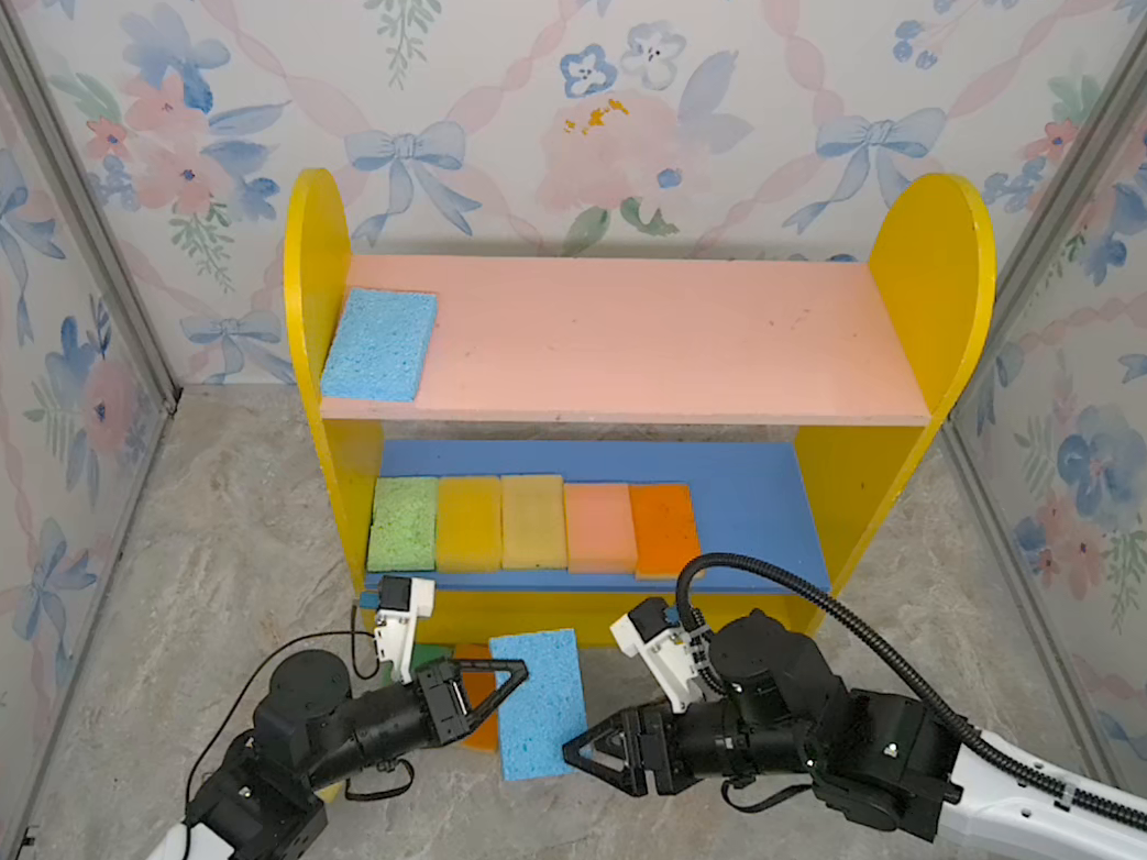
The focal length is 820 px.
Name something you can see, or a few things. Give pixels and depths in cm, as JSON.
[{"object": "pink salmon sponge", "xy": [600, 540], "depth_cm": 85.9}, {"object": "bright yellow sponge", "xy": [470, 535], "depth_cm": 87.3}, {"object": "pale yellow sponge", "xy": [532, 506], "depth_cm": 89.2}]
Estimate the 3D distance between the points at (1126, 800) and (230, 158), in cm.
102.6
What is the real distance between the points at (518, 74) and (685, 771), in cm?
74.3
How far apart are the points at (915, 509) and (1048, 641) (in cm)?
21.9
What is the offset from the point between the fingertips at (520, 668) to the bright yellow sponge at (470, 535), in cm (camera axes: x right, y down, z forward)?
-5.2, -10.7, 14.9
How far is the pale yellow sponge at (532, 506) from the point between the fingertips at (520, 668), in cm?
21.7
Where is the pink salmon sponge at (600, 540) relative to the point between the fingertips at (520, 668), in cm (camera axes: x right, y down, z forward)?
8.5, -10.2, 13.5
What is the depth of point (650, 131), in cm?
96.3
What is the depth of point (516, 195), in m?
1.030
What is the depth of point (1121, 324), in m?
0.932
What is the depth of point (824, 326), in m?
0.721
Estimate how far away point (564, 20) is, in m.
0.874
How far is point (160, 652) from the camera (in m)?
0.963
